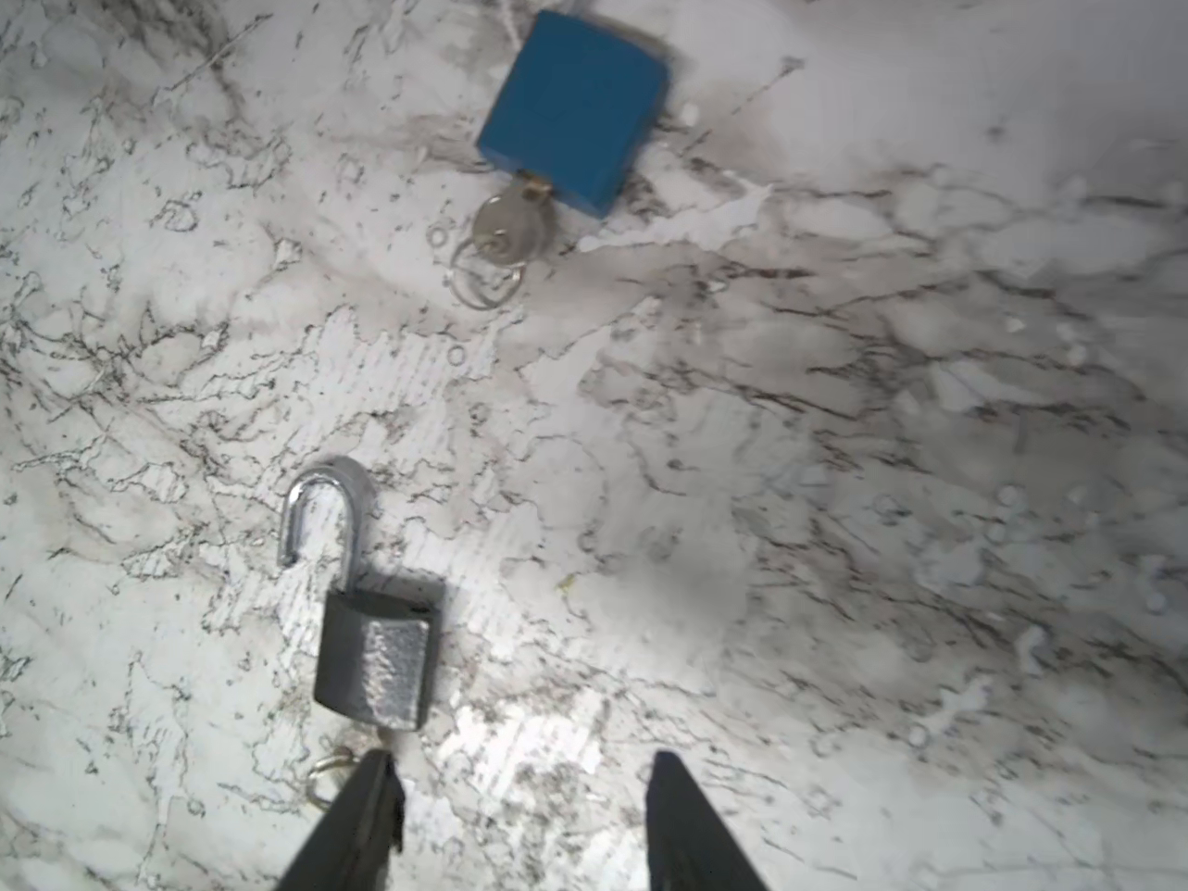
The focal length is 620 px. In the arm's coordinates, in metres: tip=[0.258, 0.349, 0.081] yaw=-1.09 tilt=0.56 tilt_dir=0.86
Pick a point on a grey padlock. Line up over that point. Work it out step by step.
Grey padlock: at (377, 645)
Where the gripper would land: (581, 657)
Offset right in the image ≈ -0.051 m
Offset up in the image ≈ 0.004 m
Image right, in the arm's axes = (cos(yaw), sin(yaw)) = (cos(-1.09), sin(-1.09)) = (0.462, -0.887)
Image up, in the arm's axes = (-sin(yaw), cos(yaw)) = (0.887, 0.462)
Move = offset right · image right + offset up · image up = -0.051 · (0.462, -0.887) + 0.004 · (0.887, 0.462) = (-0.020, 0.047) m
New position = tip + move = (0.258, 0.349) + (-0.020, 0.047) = (0.238, 0.396) m
Distance to move = √((-0.020)² + 0.047²) = 0.051 m
Lined up already (within 0.02 m)? 0.051 ≥ 0.02, so no
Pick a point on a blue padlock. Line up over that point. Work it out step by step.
Blue padlock: at (581, 96)
Where the gripper would land: (581, 657)
Offset right in the image ≈ 0.004 m
Offset up in the image ≈ 0.129 m
Image right, in the arm's axes = (cos(yaw), sin(yaw)) = (cos(-1.09), sin(-1.09)) = (0.462, -0.887)
Image up, in the arm's axes = (-sin(yaw), cos(yaw)) = (0.887, 0.462)
Move = offset right · image right + offset up · image up = 0.004 · (0.462, -0.887) + 0.129 · (0.887, 0.462) = (0.116, 0.056) m
New position = tip + move = (0.258, 0.349) + (0.116, 0.056) = (0.374, 0.405) m
Distance to move = √(0.116² + 0.056²) = 0.129 m
Lined up already (within 0.02 m)? 0.129 ≥ 0.02, so no
